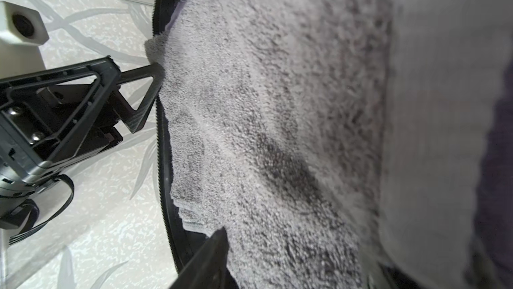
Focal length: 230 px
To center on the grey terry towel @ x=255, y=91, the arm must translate left.
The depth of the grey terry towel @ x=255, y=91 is 12 centimetres.
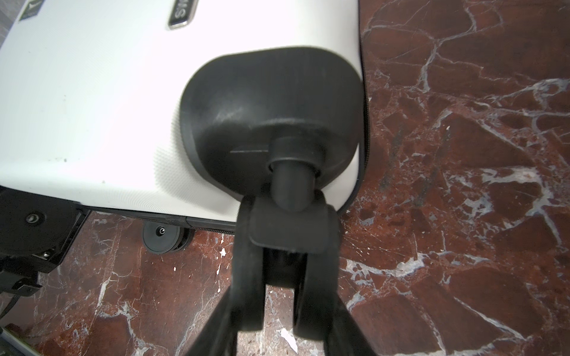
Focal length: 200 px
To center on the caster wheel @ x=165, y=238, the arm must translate left.
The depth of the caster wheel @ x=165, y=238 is 28 centimetres.
